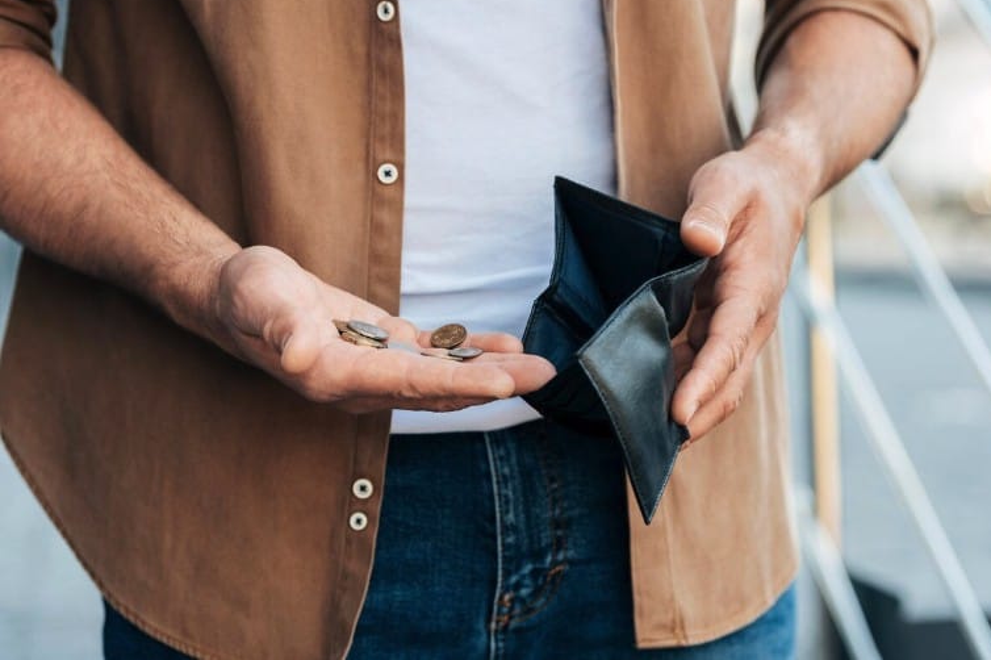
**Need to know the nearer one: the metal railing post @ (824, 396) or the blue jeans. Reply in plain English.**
The blue jeans.

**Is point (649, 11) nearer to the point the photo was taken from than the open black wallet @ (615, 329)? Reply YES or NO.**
NO

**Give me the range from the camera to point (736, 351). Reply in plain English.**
Maybe 109.7 cm.

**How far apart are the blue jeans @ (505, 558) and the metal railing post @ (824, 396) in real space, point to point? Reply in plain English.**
Roughly 101.4 cm in a straight line.

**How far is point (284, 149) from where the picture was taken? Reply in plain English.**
Approximately 116.5 cm.

